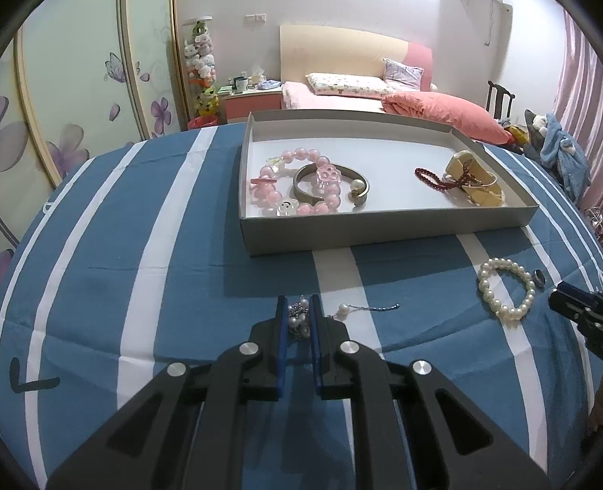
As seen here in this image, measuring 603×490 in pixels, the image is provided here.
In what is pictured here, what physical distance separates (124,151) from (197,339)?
36.4 cm

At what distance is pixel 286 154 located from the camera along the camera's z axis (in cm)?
21.9

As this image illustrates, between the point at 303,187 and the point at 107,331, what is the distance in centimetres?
19.5

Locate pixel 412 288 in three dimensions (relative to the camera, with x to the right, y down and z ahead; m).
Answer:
(0.075, 0.029, 0.144)

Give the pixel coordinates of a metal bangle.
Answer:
[361, 187]

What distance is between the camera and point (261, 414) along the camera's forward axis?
0.094 meters

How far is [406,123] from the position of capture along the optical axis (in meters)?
0.296

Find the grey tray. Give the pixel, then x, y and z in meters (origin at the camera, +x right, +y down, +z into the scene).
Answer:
[376,229], at (0.051, -0.010, 0.154)

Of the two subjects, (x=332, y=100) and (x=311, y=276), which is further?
(x=332, y=100)

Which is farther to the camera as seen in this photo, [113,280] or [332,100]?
[332,100]

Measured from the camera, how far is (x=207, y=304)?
134 mm

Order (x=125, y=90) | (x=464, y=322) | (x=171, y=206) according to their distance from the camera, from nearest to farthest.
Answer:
(x=464, y=322), (x=171, y=206), (x=125, y=90)

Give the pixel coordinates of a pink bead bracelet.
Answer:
(300, 183)

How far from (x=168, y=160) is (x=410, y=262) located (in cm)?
29.4

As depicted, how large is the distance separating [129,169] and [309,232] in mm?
278

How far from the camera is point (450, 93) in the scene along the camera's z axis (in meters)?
1.828

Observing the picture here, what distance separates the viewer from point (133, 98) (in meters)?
0.896

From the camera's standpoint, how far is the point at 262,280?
14.7cm

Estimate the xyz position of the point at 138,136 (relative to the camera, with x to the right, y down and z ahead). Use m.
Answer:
(-0.966, -0.646, 1.045)

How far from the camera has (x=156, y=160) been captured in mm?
257

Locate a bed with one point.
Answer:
[338, 105]
